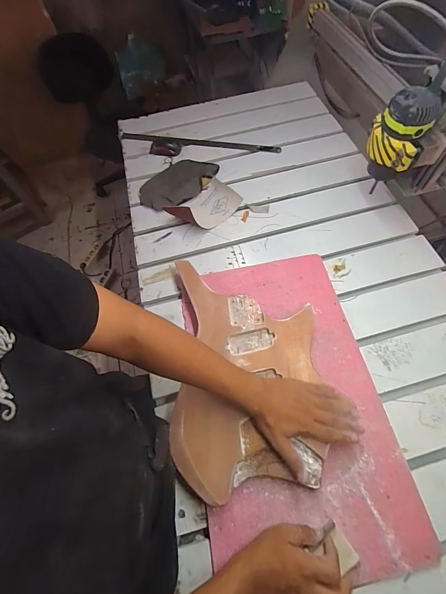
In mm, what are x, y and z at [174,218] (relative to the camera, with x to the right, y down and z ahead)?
(-129, -215, 775)

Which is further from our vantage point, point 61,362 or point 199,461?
point 199,461

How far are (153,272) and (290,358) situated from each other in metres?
0.37

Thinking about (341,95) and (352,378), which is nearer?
(352,378)

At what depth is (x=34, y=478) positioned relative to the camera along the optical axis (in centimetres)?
25.5

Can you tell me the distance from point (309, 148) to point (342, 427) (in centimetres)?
74.7

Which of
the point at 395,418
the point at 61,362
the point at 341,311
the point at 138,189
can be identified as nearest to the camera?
the point at 61,362

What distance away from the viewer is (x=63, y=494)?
0.910 feet

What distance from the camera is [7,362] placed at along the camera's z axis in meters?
0.25

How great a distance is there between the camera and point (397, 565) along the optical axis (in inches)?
18.87

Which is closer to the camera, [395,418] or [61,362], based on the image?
[61,362]

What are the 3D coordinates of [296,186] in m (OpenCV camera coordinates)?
(0.206, -0.313, 0.791)

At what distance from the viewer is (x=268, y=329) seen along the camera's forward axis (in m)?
0.59

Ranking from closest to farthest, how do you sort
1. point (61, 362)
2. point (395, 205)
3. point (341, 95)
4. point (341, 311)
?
point (61, 362)
point (341, 311)
point (395, 205)
point (341, 95)

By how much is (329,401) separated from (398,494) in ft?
0.56

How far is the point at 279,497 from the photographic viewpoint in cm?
52.5

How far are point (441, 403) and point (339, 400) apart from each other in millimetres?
203

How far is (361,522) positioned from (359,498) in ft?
0.09

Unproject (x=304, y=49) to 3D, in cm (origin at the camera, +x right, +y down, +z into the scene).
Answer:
(29.2, -89.3, 95.5)

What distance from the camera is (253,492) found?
0.53m

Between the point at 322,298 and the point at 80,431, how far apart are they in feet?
1.65

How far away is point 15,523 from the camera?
0.23 meters

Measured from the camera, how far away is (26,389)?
0.27 meters
